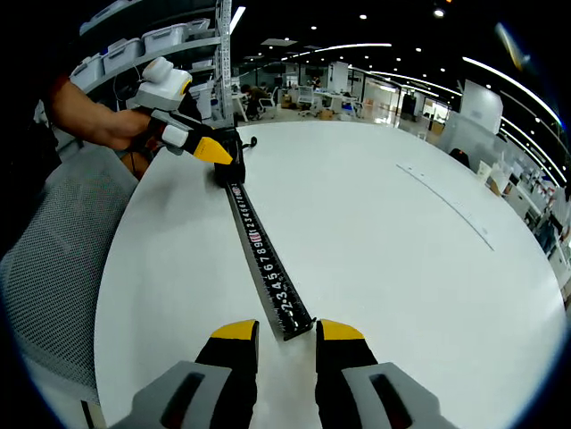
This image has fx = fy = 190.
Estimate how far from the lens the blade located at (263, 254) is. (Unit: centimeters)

It's roughly 17.3 centimeters from the lens.

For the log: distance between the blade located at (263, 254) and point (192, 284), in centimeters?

About 7.5 centimeters apart.

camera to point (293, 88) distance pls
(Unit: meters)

About 4.223 meters.

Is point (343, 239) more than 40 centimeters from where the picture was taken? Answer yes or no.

no

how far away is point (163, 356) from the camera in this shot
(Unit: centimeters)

10.3 centimeters from the camera.

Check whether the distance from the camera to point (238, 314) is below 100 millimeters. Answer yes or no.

no

